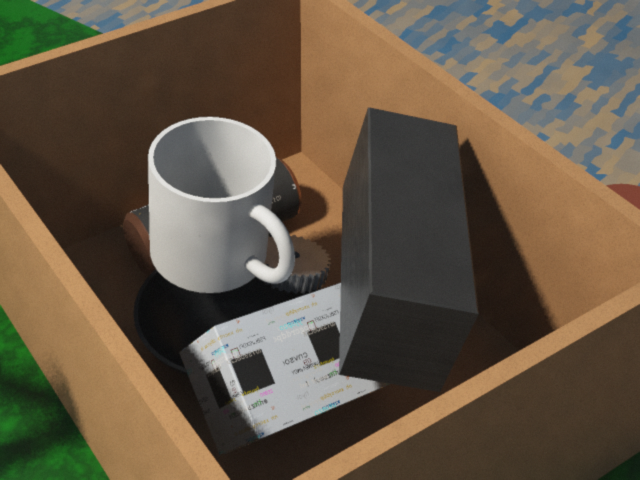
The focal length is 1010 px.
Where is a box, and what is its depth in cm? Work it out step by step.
Position in the image: (271, 369)
Endpoints: (258, 311), (304, 420)
Size in the image = sqrt((304 - 258)^2 + (420 - 311)^2) = 118 px
Physical size: about 7.0 cm
Depth = focal length * physical size / size in the image = 1010 * 7.0 / 118 = 59.9 cm
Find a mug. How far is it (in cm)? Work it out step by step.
Position in the image: (217, 227)
Endpoints: (201, 117), (227, 290)
Size in the image = sqrt((227 - 201)^2 + (290 - 117)^2) = 175 px
Physical size: about 11.6 cm
Depth = focal length * physical size / size in the image = 1010 * 11.6 / 175 = 66.9 cm
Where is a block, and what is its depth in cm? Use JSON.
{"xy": [405, 254], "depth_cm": 56.2}
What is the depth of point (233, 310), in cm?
74.8
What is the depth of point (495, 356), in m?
0.722
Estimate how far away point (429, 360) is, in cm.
57.0
